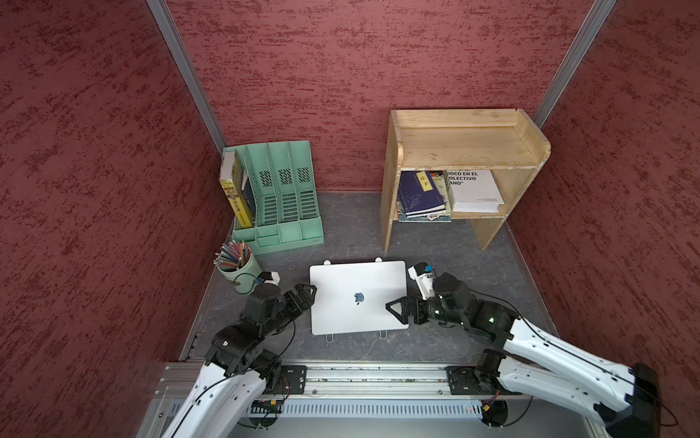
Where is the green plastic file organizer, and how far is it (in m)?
(279, 179), 1.165 m
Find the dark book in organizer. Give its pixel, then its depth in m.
(247, 190), 1.015 m
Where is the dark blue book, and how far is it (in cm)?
(419, 196), 88.8 cm
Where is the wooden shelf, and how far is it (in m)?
(514, 147), 0.758 m
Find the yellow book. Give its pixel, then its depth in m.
(227, 172), 0.913 m
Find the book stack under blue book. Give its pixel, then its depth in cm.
(446, 217), 86.3 cm
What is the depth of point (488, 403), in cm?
72.5
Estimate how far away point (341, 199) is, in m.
1.21
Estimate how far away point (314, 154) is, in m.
1.10
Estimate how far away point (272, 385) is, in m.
0.66
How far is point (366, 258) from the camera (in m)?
1.01
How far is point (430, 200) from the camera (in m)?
0.88
